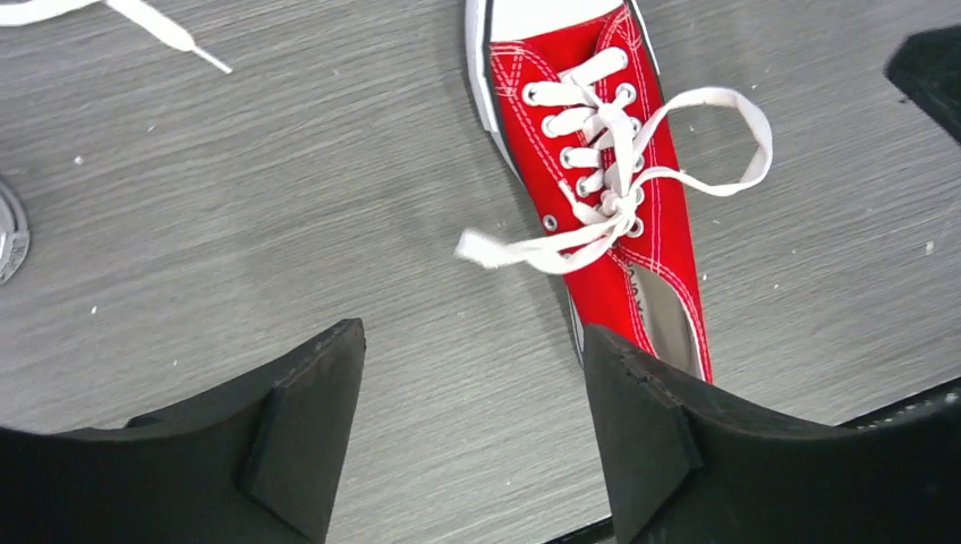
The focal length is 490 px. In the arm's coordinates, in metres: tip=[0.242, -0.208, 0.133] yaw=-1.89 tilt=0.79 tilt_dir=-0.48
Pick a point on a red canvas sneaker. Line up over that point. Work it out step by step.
Red canvas sneaker: at (562, 65)
Spot straight below the gripper: (438, 286)
Gap right in the image ~ 0.054 m
Gap up in the image ~ 0.105 m
Image right, in the arm's axes = (cos(yaw), sin(yaw)) = (cos(-1.89), sin(-1.89)) = (-0.314, -0.949)
Image up, in the arm's axes = (-sin(yaw), cos(yaw)) = (0.949, -0.314)
Move = gap right * image right + gap up * image up = 0.054 * (-0.314, -0.949) + 0.105 * (0.949, -0.314) = (0.083, -0.084) m
New position = tip + move = (0.242, -0.208) + (0.083, -0.084) = (0.325, -0.292) m
Length of the move = sqrt(0.083**2 + (-0.084)**2) = 0.118 m
Lined up before moving (within 0.02 m)? 0.118 >= 0.02, so no
